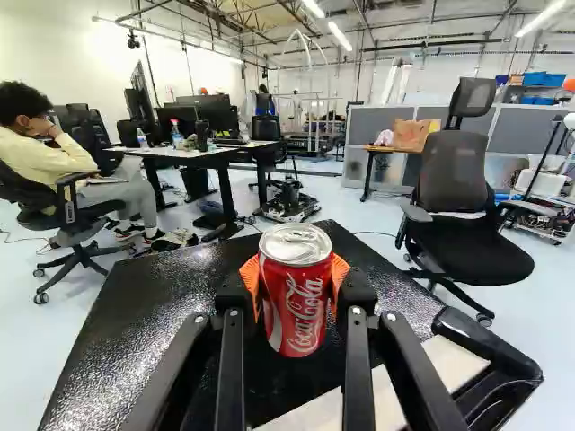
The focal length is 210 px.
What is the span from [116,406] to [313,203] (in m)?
2.454

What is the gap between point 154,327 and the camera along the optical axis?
0.264 m

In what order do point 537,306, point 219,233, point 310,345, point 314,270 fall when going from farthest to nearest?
1. point 219,233
2. point 537,306
3. point 310,345
4. point 314,270

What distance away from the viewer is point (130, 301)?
0.998 feet

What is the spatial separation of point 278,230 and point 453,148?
1.428 meters

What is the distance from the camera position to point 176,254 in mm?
420

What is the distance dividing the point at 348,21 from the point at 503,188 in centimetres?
656.0

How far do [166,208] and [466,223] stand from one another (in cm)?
317.3

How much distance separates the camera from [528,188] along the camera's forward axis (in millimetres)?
1999

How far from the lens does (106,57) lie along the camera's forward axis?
16.236ft

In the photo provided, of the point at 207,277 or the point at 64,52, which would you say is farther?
the point at 64,52

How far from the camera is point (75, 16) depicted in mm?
4162

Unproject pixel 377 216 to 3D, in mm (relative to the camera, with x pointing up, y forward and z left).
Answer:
(106, 2556, -973)

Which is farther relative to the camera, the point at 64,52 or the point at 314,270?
the point at 64,52

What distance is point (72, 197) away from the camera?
116.5 centimetres

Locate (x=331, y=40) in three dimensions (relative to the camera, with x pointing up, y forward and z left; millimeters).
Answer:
(5594, 6381, -1080)

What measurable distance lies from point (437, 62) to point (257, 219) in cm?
777.4

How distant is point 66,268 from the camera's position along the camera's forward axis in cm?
145.1

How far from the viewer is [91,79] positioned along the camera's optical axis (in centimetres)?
481.3

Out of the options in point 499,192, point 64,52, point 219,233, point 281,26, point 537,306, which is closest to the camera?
point 537,306

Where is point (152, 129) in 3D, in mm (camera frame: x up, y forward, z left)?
(915, 2016, 1368)

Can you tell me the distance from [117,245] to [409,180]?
3.629 m

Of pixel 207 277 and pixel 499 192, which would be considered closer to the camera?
pixel 207 277
